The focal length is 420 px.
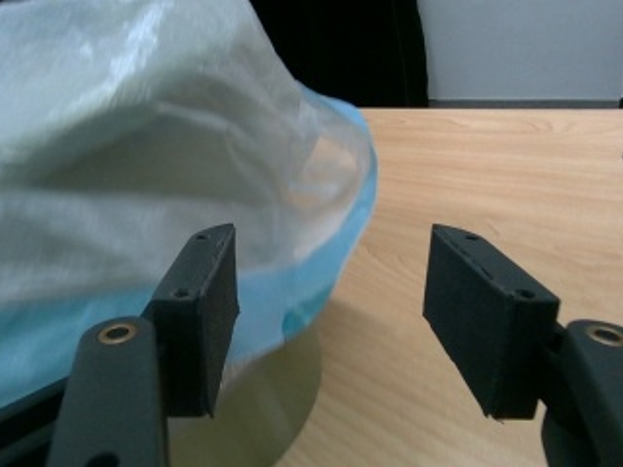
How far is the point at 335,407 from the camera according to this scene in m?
0.240

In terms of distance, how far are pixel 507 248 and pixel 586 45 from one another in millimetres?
1600

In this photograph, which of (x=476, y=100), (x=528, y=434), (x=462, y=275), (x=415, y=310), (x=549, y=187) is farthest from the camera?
(x=476, y=100)

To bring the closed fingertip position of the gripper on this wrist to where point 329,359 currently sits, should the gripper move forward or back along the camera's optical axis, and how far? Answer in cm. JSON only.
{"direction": "forward", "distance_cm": 15.6}

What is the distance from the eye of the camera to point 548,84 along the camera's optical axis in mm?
1648

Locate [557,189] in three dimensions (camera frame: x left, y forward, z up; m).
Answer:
(-0.195, 0.341, 0.035)

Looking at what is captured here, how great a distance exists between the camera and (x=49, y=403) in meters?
0.063

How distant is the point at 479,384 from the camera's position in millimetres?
82

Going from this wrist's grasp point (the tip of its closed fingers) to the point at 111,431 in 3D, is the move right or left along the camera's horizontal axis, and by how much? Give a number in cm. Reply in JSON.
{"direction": "left", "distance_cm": 2.8}

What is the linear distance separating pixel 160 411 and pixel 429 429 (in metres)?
0.197

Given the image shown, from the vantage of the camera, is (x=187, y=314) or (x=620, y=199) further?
(x=620, y=199)

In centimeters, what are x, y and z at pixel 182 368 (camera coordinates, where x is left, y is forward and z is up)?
(2.2, 7.2, -2.3)

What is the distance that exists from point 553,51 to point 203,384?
188.4 centimetres

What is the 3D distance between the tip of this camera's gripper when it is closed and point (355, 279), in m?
0.213

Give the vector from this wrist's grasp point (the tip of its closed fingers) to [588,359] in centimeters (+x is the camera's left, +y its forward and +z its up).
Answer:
(-3.6, -4.9, -1.2)

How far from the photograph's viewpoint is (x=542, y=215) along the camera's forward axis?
12.70 inches

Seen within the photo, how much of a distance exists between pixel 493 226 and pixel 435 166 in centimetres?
11.4

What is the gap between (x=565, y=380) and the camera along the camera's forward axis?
6.7cm

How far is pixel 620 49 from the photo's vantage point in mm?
1455

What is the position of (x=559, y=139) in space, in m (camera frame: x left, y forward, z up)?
(-0.230, 0.400, 0.088)

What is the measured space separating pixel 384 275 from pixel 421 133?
0.787 feet

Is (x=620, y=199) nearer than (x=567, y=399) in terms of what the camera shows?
No

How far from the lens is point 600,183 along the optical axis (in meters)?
0.333

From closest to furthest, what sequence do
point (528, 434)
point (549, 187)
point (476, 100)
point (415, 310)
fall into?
point (528, 434) < point (415, 310) < point (549, 187) < point (476, 100)

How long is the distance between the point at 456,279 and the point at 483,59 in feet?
6.334

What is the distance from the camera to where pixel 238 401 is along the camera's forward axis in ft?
0.626

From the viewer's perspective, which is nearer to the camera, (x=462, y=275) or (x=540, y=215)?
(x=462, y=275)
